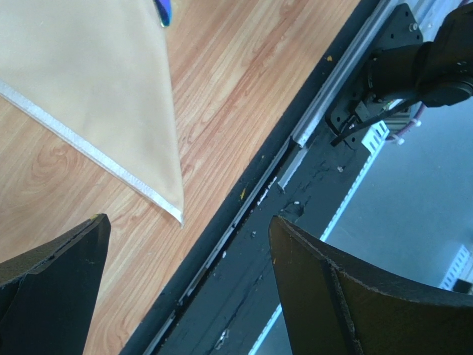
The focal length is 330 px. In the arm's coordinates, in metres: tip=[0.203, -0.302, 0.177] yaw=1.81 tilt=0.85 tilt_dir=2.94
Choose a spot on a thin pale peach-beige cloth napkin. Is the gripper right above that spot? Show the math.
Thin pale peach-beige cloth napkin: at (68, 55)
Spot straight below the gripper: (110, 182)
Gap right in the image ≈ -0.034 m
Gap up in the image ≈ 0.107 m
Image right, in the arm's axes = (cos(yaw), sin(yaw)) = (cos(1.81), sin(1.81)) = (-0.237, 0.972)
Image up, in the arm's axes = (-sin(yaw), cos(yaw)) = (-0.972, -0.237)
Move = gap right × image right + gap up × image up = -0.034 × (-0.237, 0.972) + 0.107 × (-0.972, -0.237) = (-0.096, -0.058) m
Goal = tip + move = (0.203, -0.302) + (-0.096, -0.058) = (0.107, -0.360) m
Distance to move = √((-0.096)² + (-0.058)²) = 0.112 m
Lined up (within 0.02 m)? 0.112 ≥ 0.02, so no
